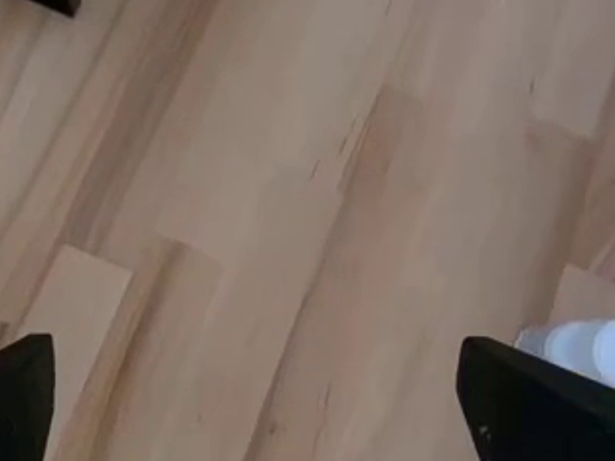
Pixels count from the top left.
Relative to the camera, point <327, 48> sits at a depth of 39.7cm.
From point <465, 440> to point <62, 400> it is 22.3cm.
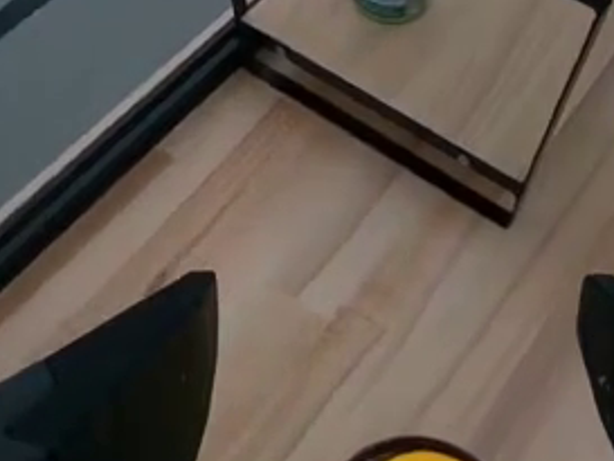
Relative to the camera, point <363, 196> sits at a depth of 43.1cm.
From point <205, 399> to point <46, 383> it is 3.2cm.
